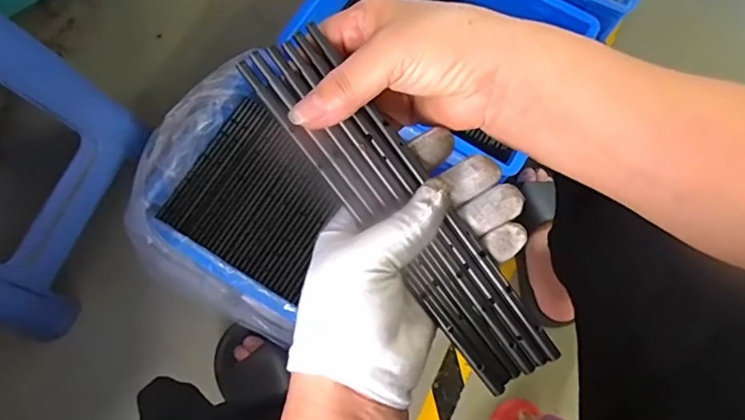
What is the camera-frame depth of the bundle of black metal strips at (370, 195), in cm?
27.7
